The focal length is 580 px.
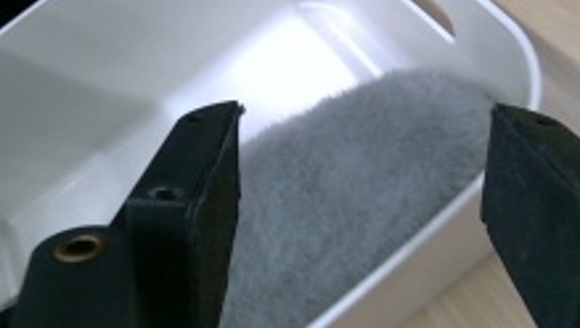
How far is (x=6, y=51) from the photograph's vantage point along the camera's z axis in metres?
0.27

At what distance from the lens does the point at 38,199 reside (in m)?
0.33

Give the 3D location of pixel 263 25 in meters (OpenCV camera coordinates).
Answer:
(-0.015, -0.080, 0.324)

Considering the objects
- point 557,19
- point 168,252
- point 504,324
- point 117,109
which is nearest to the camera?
point 168,252

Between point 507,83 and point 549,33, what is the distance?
96 mm

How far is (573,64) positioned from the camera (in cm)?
26.0

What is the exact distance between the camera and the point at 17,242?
33.3 cm

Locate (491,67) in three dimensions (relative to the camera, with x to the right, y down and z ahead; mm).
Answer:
(73, -35, 203)

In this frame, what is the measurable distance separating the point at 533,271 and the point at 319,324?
80 mm

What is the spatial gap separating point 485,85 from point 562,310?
156mm

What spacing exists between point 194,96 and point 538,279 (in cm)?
26.7

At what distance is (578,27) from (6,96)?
0.922 feet

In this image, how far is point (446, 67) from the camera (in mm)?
247

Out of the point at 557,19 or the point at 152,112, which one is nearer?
the point at 557,19

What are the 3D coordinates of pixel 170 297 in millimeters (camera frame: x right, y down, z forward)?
(-15, 17, 76)

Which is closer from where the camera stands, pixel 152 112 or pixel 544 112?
pixel 544 112

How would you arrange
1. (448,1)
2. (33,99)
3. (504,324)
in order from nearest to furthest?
(448,1), (504,324), (33,99)

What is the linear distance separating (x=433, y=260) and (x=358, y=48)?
0.503ft

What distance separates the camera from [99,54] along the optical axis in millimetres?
294

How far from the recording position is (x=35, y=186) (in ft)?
1.08

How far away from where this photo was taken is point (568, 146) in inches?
3.37

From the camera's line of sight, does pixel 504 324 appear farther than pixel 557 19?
No

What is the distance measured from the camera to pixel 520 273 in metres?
0.09
